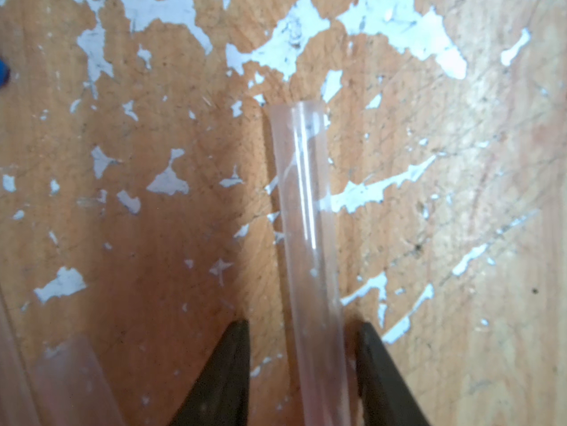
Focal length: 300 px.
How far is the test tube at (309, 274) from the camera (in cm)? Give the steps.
Physical size: about 1.6 cm
Opposite edges: (287, 277), (337, 272)
Size in the image = sqrt((337 - 287)^2 + (277 - 272)^2) = 50 px
Depth = focal length * physical size / size in the image = 300 * 1.6 / 50 = 9.6 cm
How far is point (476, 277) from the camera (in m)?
0.091
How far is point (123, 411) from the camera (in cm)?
10.6
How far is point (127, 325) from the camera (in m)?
0.103
